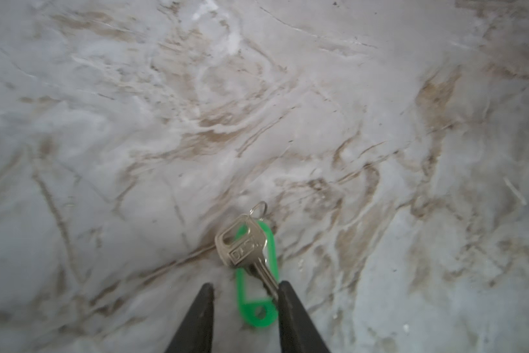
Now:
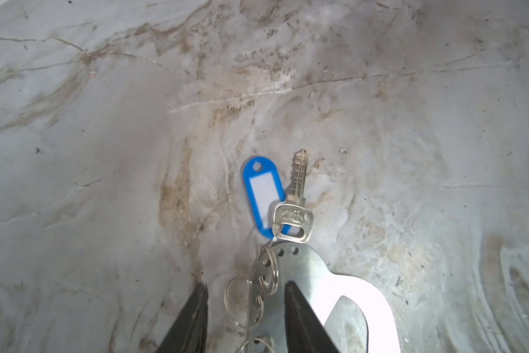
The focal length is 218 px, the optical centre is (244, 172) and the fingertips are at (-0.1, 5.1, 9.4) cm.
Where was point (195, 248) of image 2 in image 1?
[439, 135]
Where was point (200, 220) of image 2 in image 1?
[451, 121]
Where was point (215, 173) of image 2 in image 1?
[476, 101]
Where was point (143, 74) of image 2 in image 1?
[439, 10]
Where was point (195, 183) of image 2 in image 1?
[456, 96]
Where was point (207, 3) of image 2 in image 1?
[509, 0]
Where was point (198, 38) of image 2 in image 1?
[494, 15]
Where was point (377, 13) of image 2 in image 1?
out of view
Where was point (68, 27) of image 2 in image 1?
out of view
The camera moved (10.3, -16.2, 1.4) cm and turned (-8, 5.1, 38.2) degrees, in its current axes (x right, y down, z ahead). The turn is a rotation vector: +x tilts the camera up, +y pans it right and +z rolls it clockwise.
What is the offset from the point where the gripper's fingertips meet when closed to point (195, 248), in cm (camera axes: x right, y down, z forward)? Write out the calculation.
In image 1: (439, 135)
Lens distortion: small
With the camera's turn undone = (439, 135) rotated by (8, -5.1, -38.2) degrees = (347, -1)
Shift in y = -1 - 248 = -249 px
Pixels from centre = -1 - 172 = -173 px
Depth = (focal length * move down - pixels from centre * move ahead) / shift = (218 * (-16.2) - (-173) * 1.4) / (-249) = (-3531.6 - (-242.2)) / (-249) = -3289.4 / (-249) = 13.2 cm
Right of the camera ~ -3.0 cm
Down from the camera ~ 4.3 cm
Offset = (right, down, depth) - fingertips = (-3.0, 4.3, 13.2) - (-0.1, 5.1, 9.4) = (-2.9, -0.8, 3.8) cm
Between the fingers? no
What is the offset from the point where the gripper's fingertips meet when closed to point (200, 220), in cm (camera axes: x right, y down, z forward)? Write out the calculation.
In image 1: (451, 121)
Lens distortion: small
With the camera's turn undone = (451, 121) rotated by (8, -5.1, -38.2) degrees = (349, -21)
Shift in y = -21 - 220 = -241 px
Pixels from centre = -21 - 172 = -193 px
Depth = (focal length * move down - pixels from centre * move ahead) / shift = (218 * (-16.2) - (-193) * 1.4) / (-241) = (-3531.6 - (-270.2)) / (-241) = -3261.4 / (-241) = 13.5 cm
Right of the camera ~ -2.7 cm
Down from the camera ~ 2.7 cm
Offset = (right, down, depth) - fingertips = (-2.7, 2.7, 13.5) - (-0.1, 5.1, 9.4) = (-2.6, -2.4, 4.1) cm
Between the fingers? no
